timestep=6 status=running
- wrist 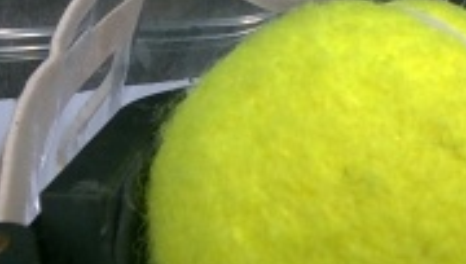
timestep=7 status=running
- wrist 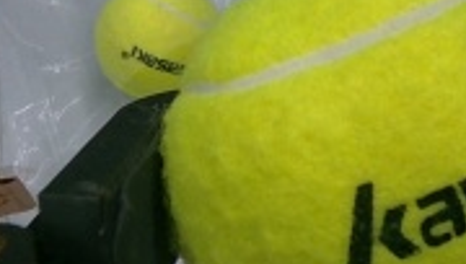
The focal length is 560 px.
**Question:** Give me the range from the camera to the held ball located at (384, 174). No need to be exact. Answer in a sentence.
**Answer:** The distance between the lens and the held ball located at (384, 174) is 65mm.

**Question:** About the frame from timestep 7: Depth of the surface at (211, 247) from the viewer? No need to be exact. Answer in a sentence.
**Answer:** Judging by eye, the surface at (211, 247) is 78mm from the camera.

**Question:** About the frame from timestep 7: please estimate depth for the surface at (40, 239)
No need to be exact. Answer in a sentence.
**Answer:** Along the camera's viewing axis, the surface at (40, 239) is 75mm out.

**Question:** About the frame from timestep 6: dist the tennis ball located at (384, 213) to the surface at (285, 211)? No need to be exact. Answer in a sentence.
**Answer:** From the tennis ball located at (384, 213) to the surface at (285, 211) it is 11mm.

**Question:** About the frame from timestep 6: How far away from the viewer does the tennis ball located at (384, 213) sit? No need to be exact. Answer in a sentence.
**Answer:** Seen from the camera, the tennis ball located at (384, 213) lies at a depth of 59mm.

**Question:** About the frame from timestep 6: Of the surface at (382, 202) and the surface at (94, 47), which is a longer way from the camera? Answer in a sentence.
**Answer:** Comparing the surface at (94, 47) and the surface at (382, 202), the more distant object is the surface at (94, 47).

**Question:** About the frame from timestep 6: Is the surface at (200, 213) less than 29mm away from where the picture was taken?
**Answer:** no

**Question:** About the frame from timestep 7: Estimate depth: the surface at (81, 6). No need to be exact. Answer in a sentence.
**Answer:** Relative to the camera, the surface at (81, 6) sits at a depth of 373mm.

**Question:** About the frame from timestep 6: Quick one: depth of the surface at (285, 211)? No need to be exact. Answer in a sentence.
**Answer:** Seen from the camera, the surface at (285, 211) lies at a depth of 63mm.

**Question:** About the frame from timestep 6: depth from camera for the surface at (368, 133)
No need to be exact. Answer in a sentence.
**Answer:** The z-distance from the camera to the surface at (368, 133) is 62mm.

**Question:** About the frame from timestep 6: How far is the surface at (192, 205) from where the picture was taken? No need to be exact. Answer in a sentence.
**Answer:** The photo places the surface at (192, 205) at a depth of 70mm.

